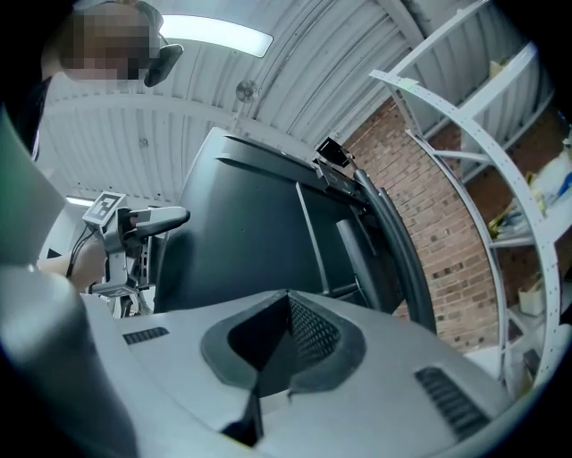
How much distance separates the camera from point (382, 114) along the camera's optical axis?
3.039 feet

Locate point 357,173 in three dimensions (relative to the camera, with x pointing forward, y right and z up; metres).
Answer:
(0.442, 0.260, 0.195)

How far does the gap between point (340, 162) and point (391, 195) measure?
538 millimetres

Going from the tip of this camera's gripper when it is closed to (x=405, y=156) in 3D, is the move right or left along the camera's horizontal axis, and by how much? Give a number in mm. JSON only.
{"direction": "right", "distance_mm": 943}

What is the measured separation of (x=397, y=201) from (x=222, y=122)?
5.789ft

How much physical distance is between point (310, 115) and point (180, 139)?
5.432ft

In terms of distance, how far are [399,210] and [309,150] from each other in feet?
4.40

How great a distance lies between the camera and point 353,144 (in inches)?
48.50

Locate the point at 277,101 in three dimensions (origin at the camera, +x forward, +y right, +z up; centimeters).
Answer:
(116.0, -10.4, 137.7)

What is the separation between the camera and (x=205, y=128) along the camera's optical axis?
4.105 ft

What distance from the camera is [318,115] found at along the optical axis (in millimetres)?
1344

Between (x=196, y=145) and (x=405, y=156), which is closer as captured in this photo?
(x=405, y=156)

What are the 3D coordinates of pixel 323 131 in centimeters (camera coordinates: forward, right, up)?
(153.1, 48.9, 127.1)

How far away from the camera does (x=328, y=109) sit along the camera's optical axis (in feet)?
4.17

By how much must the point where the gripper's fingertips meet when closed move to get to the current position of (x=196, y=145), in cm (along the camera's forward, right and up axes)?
(130.1, -117.9, 112.2)

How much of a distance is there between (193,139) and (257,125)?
2.799 feet

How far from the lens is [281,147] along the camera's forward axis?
170.6 centimetres

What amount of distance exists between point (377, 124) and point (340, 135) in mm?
412

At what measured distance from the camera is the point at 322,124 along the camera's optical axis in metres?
1.45

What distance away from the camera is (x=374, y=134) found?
101.4cm

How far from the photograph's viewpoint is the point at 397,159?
85.0 centimetres
